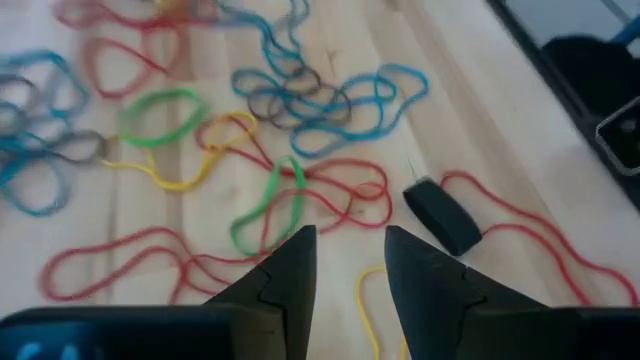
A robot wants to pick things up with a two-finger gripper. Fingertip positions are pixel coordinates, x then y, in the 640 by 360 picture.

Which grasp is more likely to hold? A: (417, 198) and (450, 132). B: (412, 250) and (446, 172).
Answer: B

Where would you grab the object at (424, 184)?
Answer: [[415, 234], [460, 201]]

